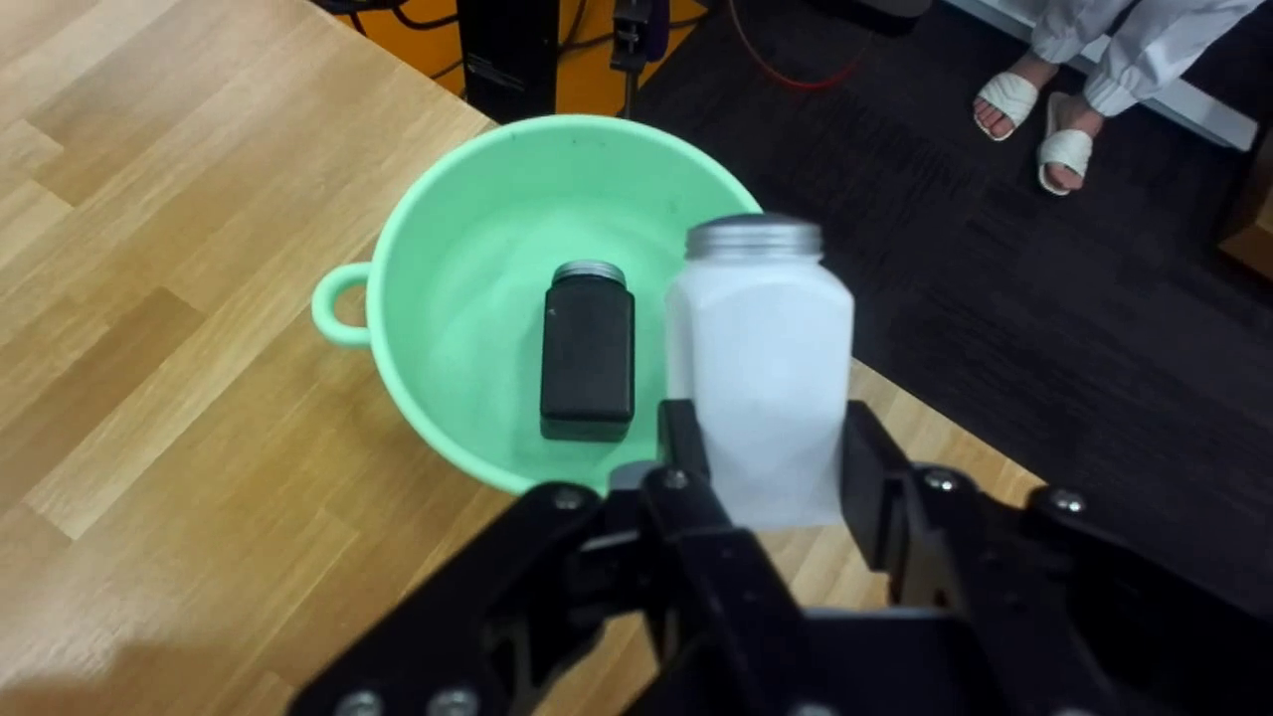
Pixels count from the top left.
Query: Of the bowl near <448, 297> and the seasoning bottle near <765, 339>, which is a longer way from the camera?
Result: the bowl
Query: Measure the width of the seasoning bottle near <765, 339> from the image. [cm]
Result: 4.0 cm
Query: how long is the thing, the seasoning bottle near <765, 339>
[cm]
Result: 7.0 cm
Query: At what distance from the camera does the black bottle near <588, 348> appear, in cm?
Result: 27.6 cm
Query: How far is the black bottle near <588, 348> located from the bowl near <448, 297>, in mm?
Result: 76 mm
